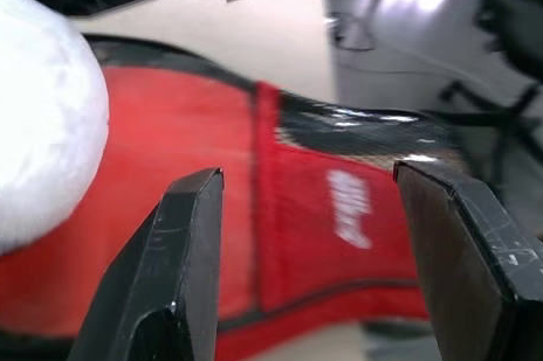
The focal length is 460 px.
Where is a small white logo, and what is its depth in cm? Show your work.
Position in the image: (350, 195)
Edges: (334, 211), (369, 206)
Size in pixels = √((369 − 334)² + (211 − 206)²) = 35 px
True size ≈ 1.6 cm
Distance = focal length × true size / size in pixels = 460 × 1.6 / 35 = 21.0 cm
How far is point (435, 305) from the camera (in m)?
0.08
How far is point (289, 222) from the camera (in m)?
0.19
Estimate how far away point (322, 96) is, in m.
0.27
